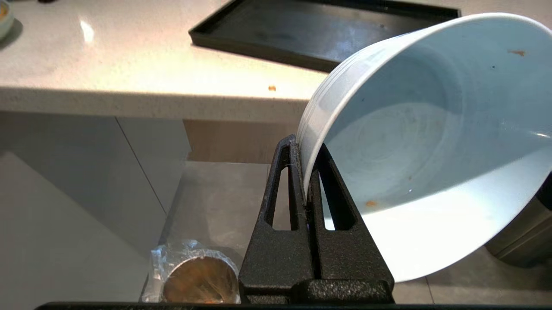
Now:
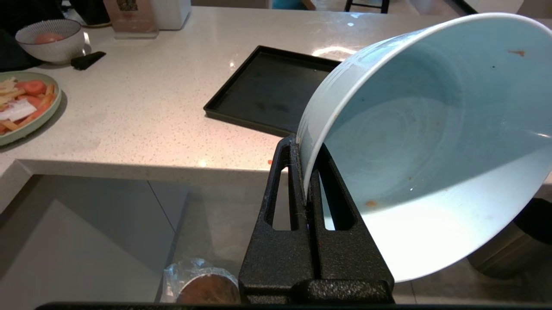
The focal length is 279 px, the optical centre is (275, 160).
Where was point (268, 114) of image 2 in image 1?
[269, 42]
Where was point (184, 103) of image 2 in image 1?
[166, 33]
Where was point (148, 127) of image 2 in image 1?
[119, 54]
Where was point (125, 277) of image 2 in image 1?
[105, 257]
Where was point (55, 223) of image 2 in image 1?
[8, 180]
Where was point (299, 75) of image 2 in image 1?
[306, 10]
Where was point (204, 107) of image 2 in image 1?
[190, 31]
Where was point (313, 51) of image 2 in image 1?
out of view
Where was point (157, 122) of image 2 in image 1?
[131, 50]
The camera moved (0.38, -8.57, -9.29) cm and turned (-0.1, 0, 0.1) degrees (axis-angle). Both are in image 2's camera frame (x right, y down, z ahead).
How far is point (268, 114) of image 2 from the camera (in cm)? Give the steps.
Match in image 1: (269, 42)
Lens distortion: small
With the camera's turn undone = (269, 42) rotated by (0.1, 0, -0.1) degrees = (269, 41)
Shift in y = 41 - 114 = -73 px
Pixels from centre = 41 - 160 = -119 px
Depth = (focal length · move down - pixels from centre · move ahead) / shift = (279 · (-8.57) - (-119) · (-9.29)) / (-73) = (-2391.03 - 1105.51) / (-73) = -3496.54 / (-73) = 47.9 cm
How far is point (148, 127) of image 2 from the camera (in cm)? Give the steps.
Match in image 1: (119, 54)
Lens distortion: small
With the camera's turn undone = (119, 54) rotated by (0.1, 0, -0.1) degrees = (119, 54)
Shift in y = 54 - 127 = -73 px
Pixels from centre = 54 - 160 = -106 px
Depth = (focal length · move down - pixels from centre · move ahead) / shift = (279 · (-8.57) - (-106) · (-9.29)) / (-73) = (-2391.03 - 984.74) / (-73) = -3375.77 / (-73) = 46.2 cm
